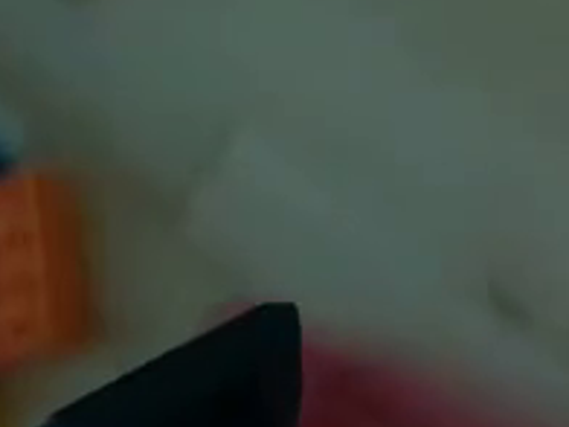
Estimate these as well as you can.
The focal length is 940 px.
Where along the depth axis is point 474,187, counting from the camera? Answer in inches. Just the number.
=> 11.7
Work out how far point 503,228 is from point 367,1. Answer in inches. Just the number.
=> 3.7
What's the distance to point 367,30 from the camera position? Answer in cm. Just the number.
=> 32.5
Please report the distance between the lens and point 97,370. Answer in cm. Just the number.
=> 35.8
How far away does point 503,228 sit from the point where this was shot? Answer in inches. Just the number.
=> 11.5
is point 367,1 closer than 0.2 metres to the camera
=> No.
